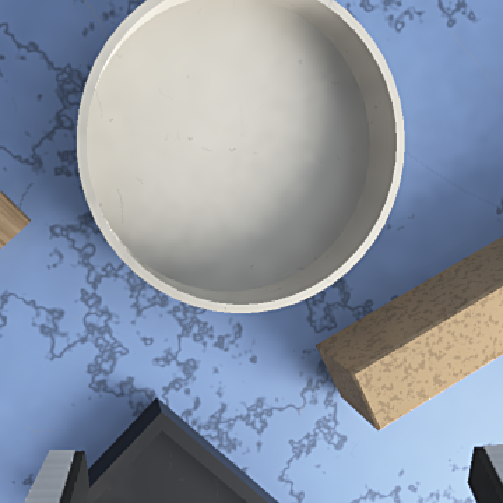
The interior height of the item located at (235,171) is 2 cm.
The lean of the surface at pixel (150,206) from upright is 90 deg.
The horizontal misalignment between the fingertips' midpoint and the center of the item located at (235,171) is 7 cm.
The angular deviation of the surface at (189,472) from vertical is 90 deg.
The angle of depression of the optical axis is 73 deg.
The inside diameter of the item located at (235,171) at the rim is 9 cm.
